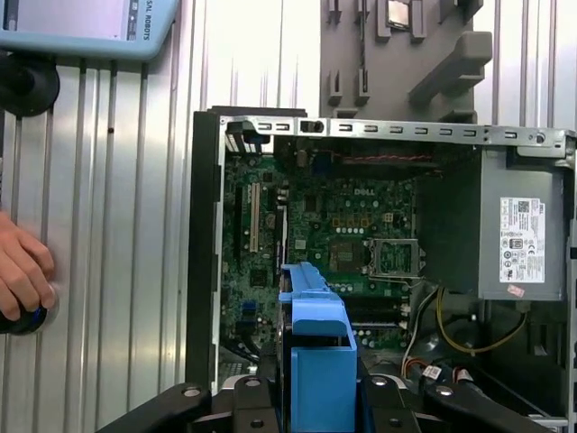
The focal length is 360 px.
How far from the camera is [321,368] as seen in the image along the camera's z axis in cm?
11.7

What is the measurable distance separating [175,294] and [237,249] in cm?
10.7

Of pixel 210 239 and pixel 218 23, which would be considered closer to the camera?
pixel 210 239

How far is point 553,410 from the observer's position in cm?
33.5

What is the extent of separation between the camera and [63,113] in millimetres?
469

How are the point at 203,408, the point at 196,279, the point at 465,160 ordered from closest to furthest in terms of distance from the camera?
the point at 203,408 → the point at 196,279 → the point at 465,160

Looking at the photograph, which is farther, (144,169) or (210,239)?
(144,169)

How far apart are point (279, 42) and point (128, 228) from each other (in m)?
0.321

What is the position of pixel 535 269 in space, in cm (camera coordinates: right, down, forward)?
(22.7, 4.4, 32.3)

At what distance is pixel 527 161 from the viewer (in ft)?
1.045

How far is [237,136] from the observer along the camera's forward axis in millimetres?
361

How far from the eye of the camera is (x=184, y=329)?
1.540 ft

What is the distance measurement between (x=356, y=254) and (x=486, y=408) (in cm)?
35.9

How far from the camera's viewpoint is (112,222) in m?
0.469

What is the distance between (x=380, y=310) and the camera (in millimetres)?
453

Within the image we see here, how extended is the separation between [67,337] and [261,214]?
30.3cm

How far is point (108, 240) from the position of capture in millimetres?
468

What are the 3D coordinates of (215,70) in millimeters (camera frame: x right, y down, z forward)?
(-94, -201, 478)

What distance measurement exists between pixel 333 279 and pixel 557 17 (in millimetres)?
483

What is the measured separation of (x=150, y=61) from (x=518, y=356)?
575 millimetres

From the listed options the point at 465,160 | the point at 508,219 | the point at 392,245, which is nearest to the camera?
the point at 508,219

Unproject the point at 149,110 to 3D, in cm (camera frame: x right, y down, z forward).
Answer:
(-18.2, -14.7, 47.4)

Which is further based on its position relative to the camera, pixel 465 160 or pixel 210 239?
pixel 465 160
